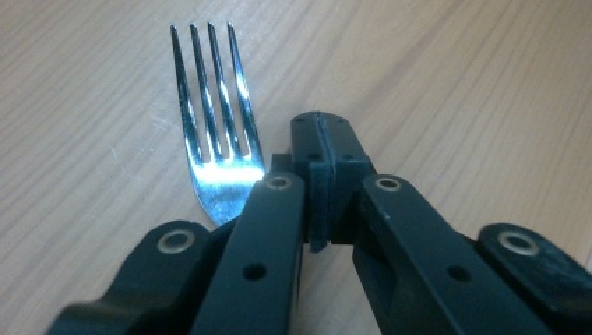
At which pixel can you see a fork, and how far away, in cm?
(215, 126), 10.2 cm

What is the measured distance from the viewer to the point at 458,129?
125 millimetres

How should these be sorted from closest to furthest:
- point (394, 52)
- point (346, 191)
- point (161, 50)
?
1. point (346, 191)
2. point (161, 50)
3. point (394, 52)

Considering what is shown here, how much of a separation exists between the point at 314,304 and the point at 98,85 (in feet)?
0.33

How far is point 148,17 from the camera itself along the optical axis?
102 millimetres

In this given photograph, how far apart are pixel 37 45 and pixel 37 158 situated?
3.6 cm

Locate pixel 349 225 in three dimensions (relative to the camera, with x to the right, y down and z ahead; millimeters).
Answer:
(15, 16, 83)

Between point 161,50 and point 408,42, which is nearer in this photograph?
point 161,50

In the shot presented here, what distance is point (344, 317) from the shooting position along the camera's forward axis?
0.10 m

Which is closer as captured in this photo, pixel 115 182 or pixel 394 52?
pixel 115 182

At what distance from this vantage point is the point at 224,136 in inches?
4.03

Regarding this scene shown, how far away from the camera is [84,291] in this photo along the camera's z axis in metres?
0.09

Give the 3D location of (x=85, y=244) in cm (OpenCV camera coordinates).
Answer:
(-6.2, 2.3, 8.9)

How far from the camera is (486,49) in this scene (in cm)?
13.4

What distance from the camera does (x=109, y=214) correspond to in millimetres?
92

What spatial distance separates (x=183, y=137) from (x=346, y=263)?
70 millimetres

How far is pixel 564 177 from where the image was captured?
13.5cm

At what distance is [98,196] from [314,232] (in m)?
0.07
